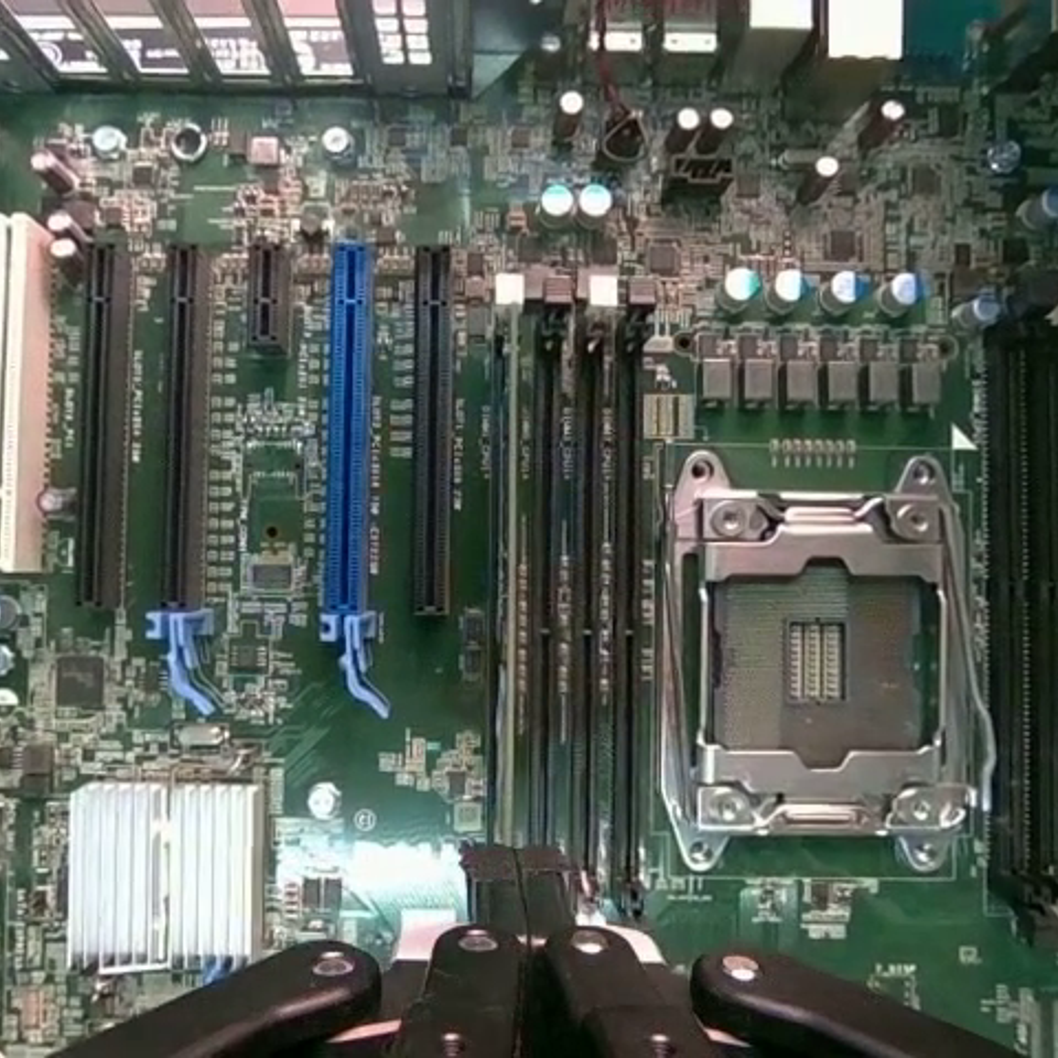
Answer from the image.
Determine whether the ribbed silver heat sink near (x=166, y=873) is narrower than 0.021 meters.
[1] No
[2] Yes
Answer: 1
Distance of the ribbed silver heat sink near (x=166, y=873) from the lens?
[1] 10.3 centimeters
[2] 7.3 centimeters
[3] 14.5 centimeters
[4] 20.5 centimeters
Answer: 4
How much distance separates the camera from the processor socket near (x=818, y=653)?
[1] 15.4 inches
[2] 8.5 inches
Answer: 2
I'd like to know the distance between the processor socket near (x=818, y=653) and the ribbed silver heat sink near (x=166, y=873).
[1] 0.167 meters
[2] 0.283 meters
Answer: 1
